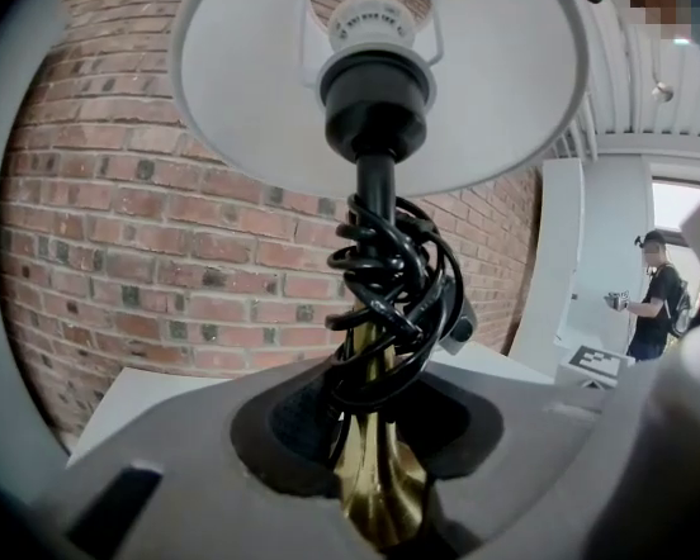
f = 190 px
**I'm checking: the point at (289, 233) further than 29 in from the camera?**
no

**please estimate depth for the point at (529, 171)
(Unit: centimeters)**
78.8

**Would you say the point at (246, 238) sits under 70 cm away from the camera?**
yes

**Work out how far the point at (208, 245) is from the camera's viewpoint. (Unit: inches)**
12.0

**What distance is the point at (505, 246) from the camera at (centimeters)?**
76.7

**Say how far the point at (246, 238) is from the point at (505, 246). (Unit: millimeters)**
1056

